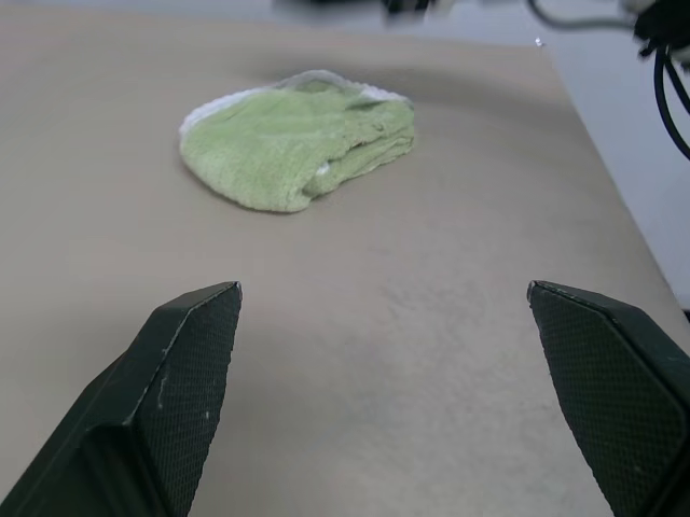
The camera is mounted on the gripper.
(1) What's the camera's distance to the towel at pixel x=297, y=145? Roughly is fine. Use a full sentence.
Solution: In camera coordinates, the towel at pixel x=297, y=145 has a depth of 31 centimeters.
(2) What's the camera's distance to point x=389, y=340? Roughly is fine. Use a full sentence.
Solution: In camera coordinates, point x=389, y=340 has a depth of 23 centimeters.
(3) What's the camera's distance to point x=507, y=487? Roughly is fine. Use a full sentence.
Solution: In camera coordinates, point x=507, y=487 has a depth of 19 centimeters.
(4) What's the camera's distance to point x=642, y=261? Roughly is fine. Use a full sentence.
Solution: In camera coordinates, point x=642, y=261 has a depth of 29 centimeters.
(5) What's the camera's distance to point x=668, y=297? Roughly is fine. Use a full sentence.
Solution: In camera coordinates, point x=668, y=297 has a depth of 27 centimeters.
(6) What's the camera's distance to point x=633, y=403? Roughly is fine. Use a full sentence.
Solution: In camera coordinates, point x=633, y=403 has a depth of 7 centimeters.
